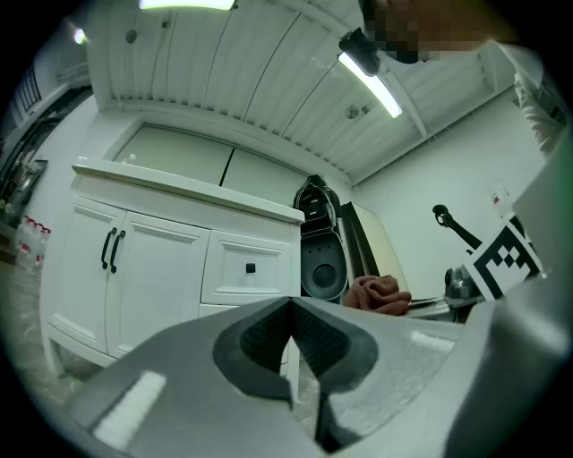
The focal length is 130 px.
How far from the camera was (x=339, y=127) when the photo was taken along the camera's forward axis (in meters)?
1.87

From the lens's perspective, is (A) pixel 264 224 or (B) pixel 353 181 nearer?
(A) pixel 264 224

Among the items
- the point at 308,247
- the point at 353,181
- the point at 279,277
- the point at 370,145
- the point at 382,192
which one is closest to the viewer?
the point at 279,277

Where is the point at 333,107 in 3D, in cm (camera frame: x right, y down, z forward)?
(70.5, -185.1, 157.1)

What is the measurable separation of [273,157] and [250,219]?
2.25 m

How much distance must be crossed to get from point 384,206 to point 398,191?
396 millimetres

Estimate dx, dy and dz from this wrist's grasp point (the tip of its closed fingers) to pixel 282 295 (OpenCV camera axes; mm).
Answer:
(-24, 183, 338)

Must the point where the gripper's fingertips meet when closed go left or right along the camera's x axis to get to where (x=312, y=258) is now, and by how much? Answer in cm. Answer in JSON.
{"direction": "right", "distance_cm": 17.7}

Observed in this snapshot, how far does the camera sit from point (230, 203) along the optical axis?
441mm

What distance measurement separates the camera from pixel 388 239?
2.10m

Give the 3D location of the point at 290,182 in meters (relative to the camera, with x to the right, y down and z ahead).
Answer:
(0.064, -0.868, 2.383)

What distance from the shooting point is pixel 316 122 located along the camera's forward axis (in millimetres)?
1839

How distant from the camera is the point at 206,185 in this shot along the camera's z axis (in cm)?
40.0

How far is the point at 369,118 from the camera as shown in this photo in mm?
1618

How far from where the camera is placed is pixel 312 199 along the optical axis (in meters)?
1.07

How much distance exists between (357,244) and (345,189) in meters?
1.50

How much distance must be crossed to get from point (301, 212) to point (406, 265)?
2373mm

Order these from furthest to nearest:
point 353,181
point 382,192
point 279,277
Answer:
point 353,181
point 382,192
point 279,277

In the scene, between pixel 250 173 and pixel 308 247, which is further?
pixel 250 173

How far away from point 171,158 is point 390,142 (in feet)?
12.20

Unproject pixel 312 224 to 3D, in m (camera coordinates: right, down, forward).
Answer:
(0.191, -0.033, 1.015)

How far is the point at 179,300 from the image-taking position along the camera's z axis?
29.3cm

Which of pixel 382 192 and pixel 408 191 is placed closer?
pixel 408 191

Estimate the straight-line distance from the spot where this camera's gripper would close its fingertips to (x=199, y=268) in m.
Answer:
0.36

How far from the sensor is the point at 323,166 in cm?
258.5

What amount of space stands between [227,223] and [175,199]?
0.648ft

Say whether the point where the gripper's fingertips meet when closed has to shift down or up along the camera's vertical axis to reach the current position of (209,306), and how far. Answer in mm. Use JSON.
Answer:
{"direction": "down", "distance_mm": 169}
